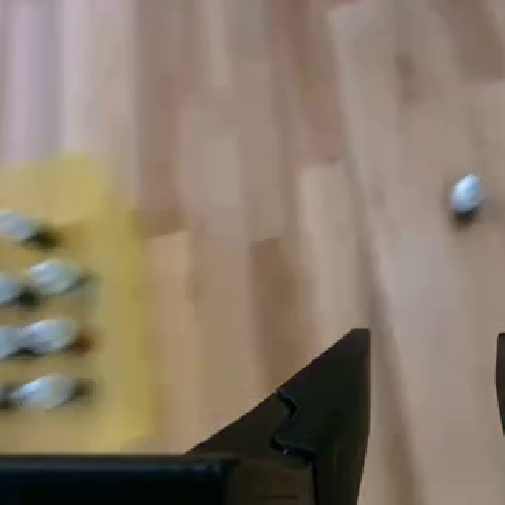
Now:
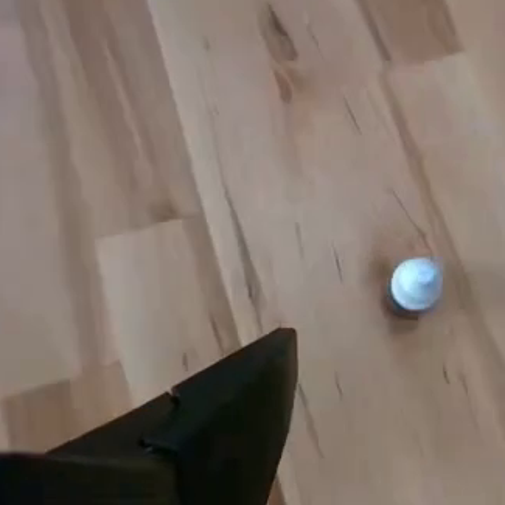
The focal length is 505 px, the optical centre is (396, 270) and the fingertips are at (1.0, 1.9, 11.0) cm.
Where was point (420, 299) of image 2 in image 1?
[468, 202]
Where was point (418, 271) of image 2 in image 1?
[468, 183]
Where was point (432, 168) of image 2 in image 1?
[486, 146]
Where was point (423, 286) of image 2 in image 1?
[470, 190]
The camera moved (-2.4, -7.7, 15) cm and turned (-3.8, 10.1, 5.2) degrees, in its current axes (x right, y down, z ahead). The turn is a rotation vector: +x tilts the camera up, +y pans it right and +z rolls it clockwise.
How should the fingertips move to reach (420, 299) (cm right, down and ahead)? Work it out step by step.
In image 1: (468, 202)
Lens distortion: small
Without the rotation = (468, 202) rotated by (3.8, -10.1, -5.2) degrees = (371, 166)
Parallax in y = 166 - 299 = -133 px
Pixels from centre = 166 - 270 = -104 px
Depth = (focal length * move down - pixels from centre * move ahead) / parallax = (505 * (-7.7) - (-104) * 15) / (-133) = (-3888.5 - (-1560)) / (-133) = -2328.5 / (-133) = 17.5 cm
Right of the camera = (x - centre x) * depth / focal length = (420 - 396) * 17.5 / 505 = 0.8 cm
Down from the camera = (y - centre y) * depth / focal length = (299 - 270) * 17.5 / 505 = 1.0 cm
From the fingertips = (right, down, depth) - fingertips = (0.8, 1.0, 17.5) - (1.0, 1.9, 11.0) = (-0.2, -0.9, 6.5) cm
Between the fingers? no
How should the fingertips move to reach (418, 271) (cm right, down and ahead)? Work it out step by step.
In image 1: (468, 183)
Lens distortion: small
Without the rotation = (468, 183) rotated by (3.8, -10.1, -5.2) degrees = (369, 147)
Parallax in y = 147 - 271 = -124 px
Pixels from centre = 147 - 270 = -123 px
Depth = (focal length * move down - pixels from centre * move ahead) / parallax = (505 * (-7.7) - (-123) * 15) / (-124) = (-3888.5 - (-1845)) / (-124) = -2043.5 / (-124) = 16.5 cm
Right of the camera = (x - centre x) * depth / focal length = (418 - 396) * 16.5 / 505 = 0.7 cm
Down from the camera = (y - centre y) * depth / focal length = (271 - 270) * 16.5 / 505 = 0.0 cm
From the fingertips = (right, down, depth) - fingertips = (0.7, 0.0, 16.5) - (1.0, 1.9, 11.0) = (-0.3, -1.9, 5.5) cm
Between the fingers? no
